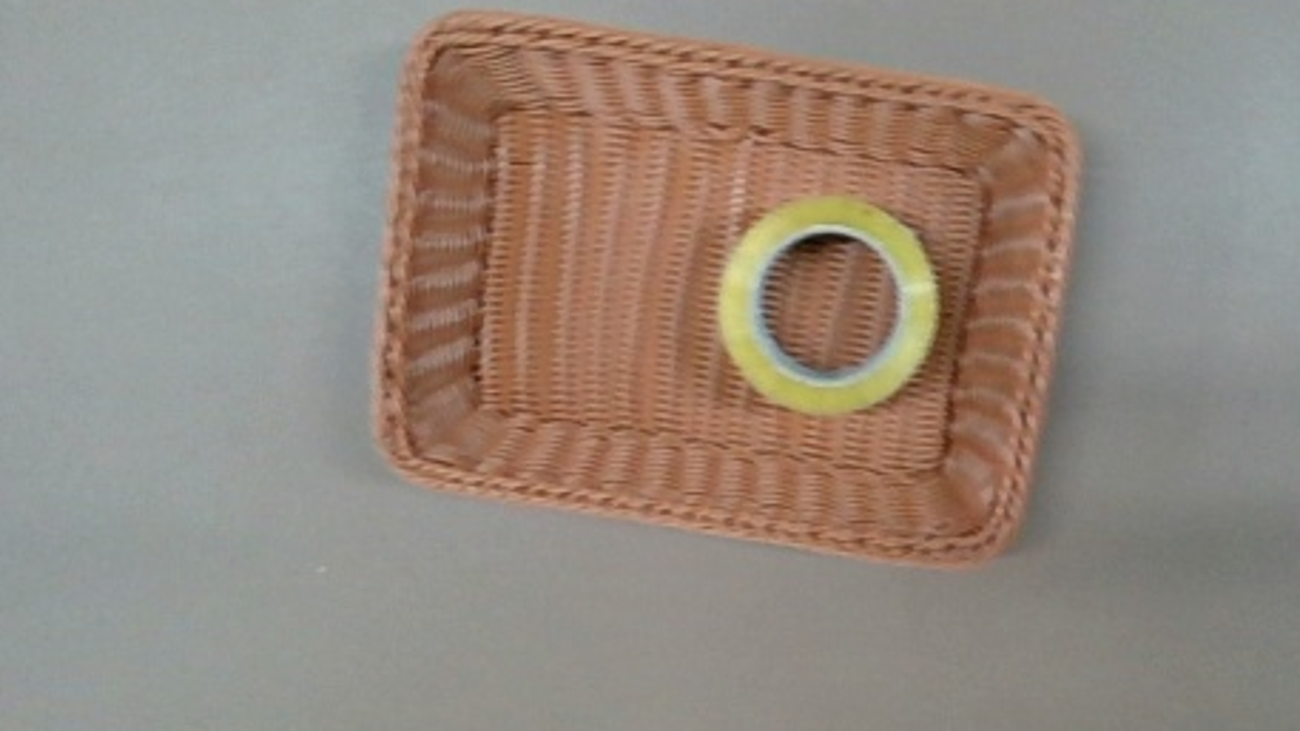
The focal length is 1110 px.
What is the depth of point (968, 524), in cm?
58.3
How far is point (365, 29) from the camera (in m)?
0.605
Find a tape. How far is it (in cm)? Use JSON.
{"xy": [832, 385], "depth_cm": 58.0}
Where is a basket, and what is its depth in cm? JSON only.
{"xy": [436, 291], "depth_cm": 59.1}
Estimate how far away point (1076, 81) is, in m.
0.602
